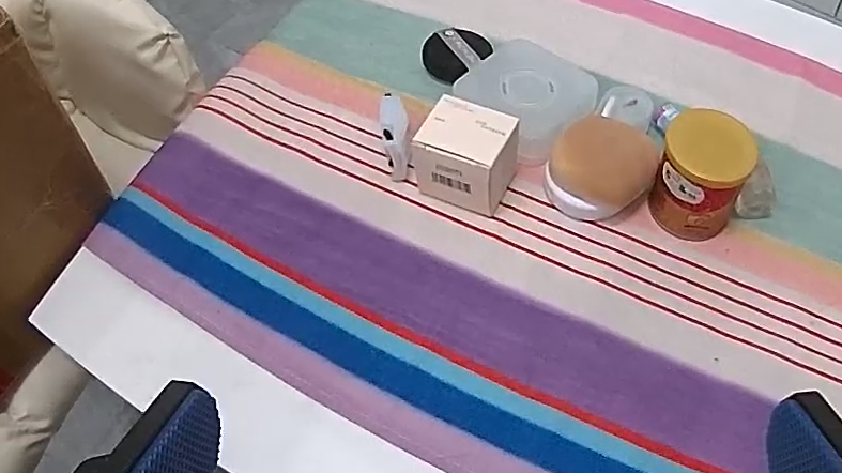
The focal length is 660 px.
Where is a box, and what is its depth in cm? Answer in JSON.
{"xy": [464, 143], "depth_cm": 38.2}
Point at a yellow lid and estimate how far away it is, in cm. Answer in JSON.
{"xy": [708, 143], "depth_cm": 37.0}
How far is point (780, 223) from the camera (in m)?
0.409
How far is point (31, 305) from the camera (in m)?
0.375
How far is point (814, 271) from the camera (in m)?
0.387
